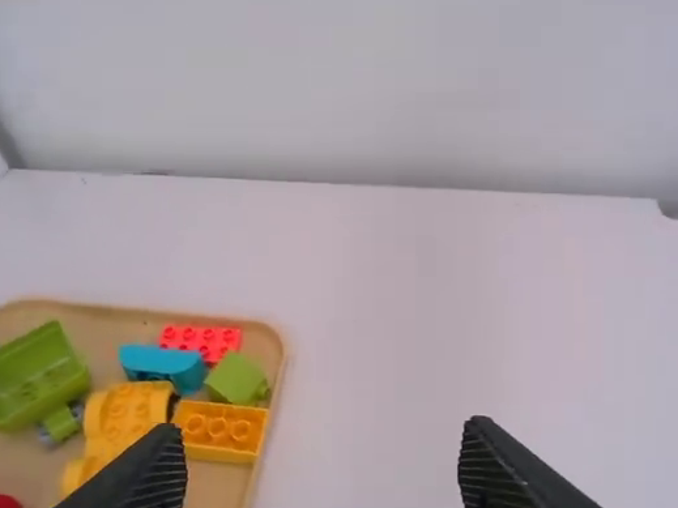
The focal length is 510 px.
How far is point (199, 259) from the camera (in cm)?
48.2
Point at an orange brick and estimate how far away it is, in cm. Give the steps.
Pixel: (220, 428)
Edge pixels: (216, 461), (222, 404)
Apparent size = √((222 − 216)² + (461 − 404)²) = 57 px
Actual size ≈ 3.6 cm
Depth = focal length × actual size ÷ apparent size = 510 × 3.6 ÷ 57 = 32.2 cm
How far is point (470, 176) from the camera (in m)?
0.543
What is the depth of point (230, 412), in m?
0.342
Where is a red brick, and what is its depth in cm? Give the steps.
Pixel: (200, 342)
Edge pixels: (159, 343), (240, 347)
Apparent size = √((240 − 159)² + (347 − 343)²) = 81 px
Actual size ≈ 6.4 cm
Depth = focal length × actual size ÷ apparent size = 510 × 6.4 ÷ 81 = 40.3 cm
